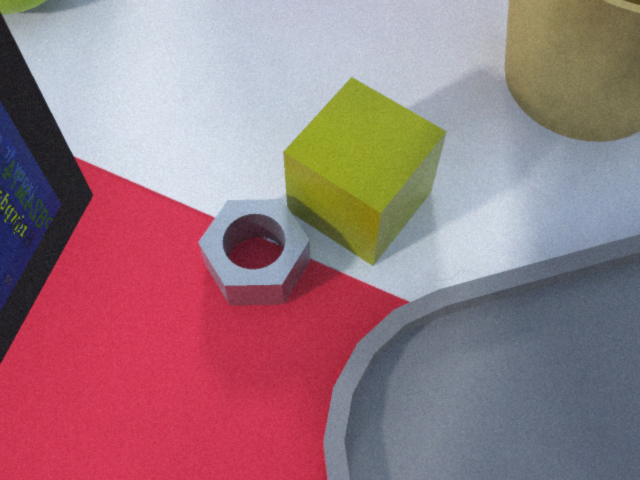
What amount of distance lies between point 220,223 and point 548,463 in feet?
0.424

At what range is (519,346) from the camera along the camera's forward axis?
0.252 metres

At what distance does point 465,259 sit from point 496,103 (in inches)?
2.79

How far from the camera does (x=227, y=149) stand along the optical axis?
11.47 inches

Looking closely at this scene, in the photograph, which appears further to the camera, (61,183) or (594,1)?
(594,1)

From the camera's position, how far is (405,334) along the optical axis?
25.4cm

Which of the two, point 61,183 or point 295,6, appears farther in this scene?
point 295,6

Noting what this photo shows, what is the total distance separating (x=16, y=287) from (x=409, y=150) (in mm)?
137

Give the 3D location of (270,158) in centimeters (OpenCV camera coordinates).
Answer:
(-1.9, -3.1, 29.0)

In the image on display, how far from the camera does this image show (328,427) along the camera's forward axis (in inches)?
9.09

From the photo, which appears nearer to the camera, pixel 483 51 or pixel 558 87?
pixel 558 87

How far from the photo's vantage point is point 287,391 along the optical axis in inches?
9.80

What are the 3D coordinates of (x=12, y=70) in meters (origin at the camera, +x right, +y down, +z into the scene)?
(-0.051, -0.028, 0.126)

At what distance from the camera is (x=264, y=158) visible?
290 millimetres

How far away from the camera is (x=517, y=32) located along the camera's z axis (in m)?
0.271

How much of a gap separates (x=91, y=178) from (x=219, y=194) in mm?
49

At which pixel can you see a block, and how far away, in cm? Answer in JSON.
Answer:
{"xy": [362, 169], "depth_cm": 24.2}

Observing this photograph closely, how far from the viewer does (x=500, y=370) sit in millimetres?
248
